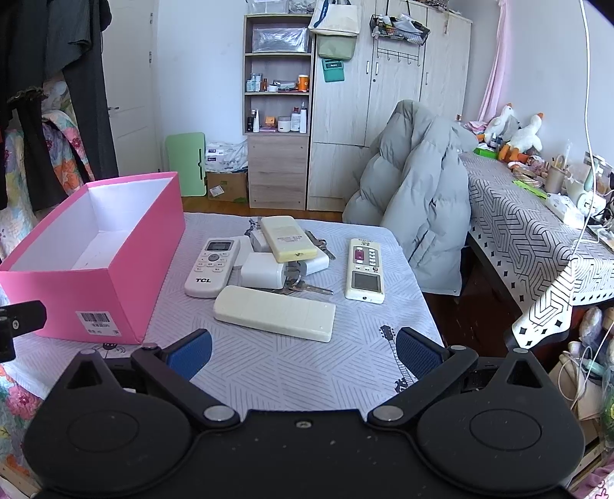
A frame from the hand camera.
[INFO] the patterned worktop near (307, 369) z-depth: 277 mm.
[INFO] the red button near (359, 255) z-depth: 427 mm.
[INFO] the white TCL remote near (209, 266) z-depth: 379 mm.
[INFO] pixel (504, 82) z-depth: 1148 mm.
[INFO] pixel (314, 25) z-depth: 1282 mm.
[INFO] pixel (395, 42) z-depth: 1386 mm.
